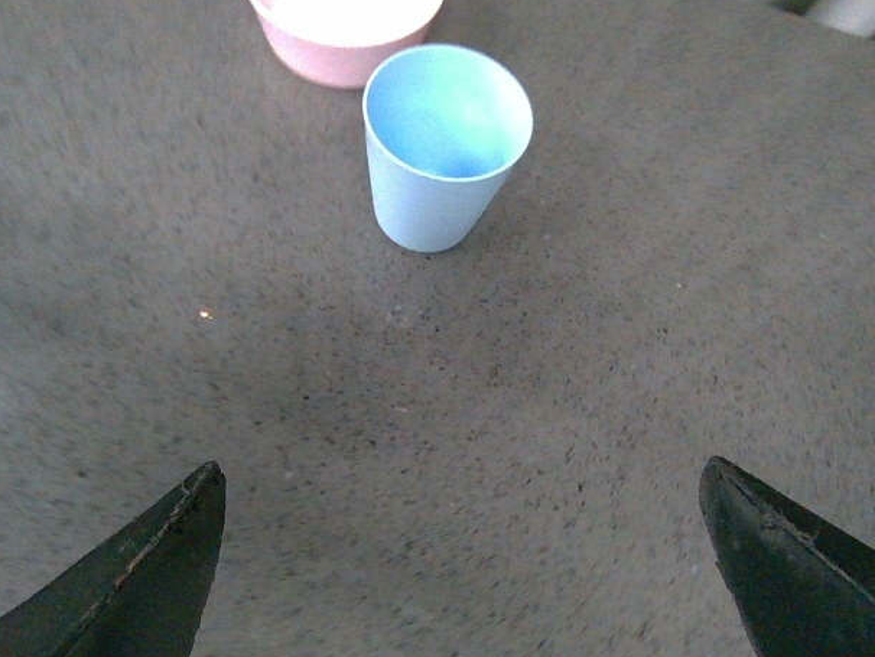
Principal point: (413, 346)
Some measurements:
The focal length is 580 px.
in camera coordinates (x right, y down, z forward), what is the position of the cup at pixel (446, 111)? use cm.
[1.7, -12.0, 29.4]
